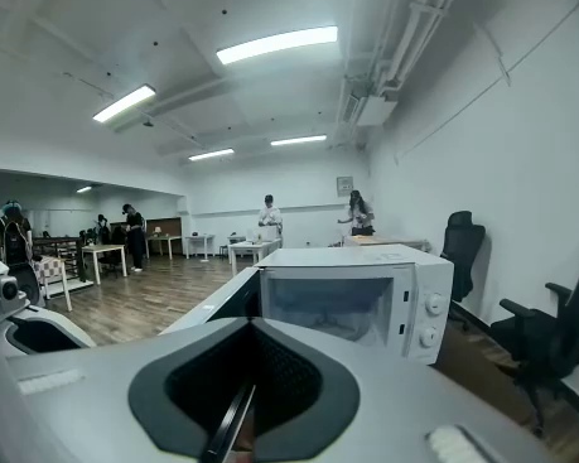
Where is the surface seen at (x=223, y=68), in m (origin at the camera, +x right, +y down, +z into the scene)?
(-0.897, -2.504, 2.261)

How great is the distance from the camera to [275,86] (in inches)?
112.60

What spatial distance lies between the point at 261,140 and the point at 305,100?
1.826 meters

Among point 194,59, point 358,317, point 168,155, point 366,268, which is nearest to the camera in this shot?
point 366,268

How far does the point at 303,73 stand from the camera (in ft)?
8.049

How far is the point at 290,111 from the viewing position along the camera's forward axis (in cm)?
372.1

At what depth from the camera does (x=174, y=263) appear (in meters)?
4.843

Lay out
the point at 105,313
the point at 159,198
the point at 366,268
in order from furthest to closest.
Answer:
the point at 159,198
the point at 105,313
the point at 366,268

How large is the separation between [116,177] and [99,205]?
3.272 meters

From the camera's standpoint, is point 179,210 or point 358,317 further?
point 179,210

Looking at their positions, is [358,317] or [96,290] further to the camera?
[96,290]

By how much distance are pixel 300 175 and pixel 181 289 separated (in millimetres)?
4089

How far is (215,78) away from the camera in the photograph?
2426 mm

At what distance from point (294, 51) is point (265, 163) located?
330.6cm

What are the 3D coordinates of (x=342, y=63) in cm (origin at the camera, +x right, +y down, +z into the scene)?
(90.7, -250.2, 234.8)

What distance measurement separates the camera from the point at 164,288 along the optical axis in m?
2.899

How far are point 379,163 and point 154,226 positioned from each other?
698.5 centimetres

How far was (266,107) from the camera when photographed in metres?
3.497

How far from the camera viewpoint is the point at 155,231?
210.95 inches

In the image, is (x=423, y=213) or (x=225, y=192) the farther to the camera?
(x=225, y=192)

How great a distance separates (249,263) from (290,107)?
378.4cm

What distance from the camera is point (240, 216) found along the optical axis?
18.195 ft

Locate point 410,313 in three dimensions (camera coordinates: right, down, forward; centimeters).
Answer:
(27.0, 17.7, 38.2)
